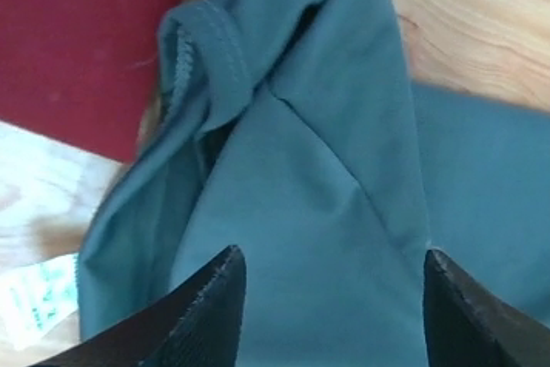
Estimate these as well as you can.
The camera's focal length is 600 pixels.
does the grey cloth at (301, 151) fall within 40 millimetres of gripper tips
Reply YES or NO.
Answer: NO.
